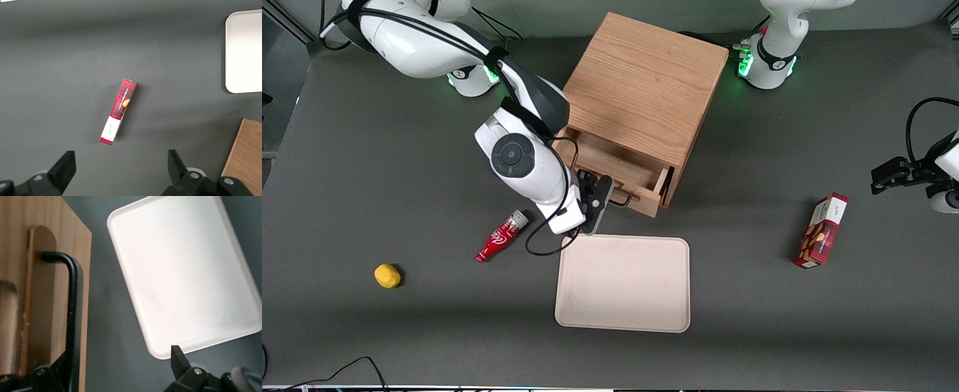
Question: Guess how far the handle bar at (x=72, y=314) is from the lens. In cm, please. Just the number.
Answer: 11.7

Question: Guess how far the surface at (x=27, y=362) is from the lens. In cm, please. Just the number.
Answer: 11.4

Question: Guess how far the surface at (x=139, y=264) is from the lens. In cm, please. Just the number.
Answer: 38.7

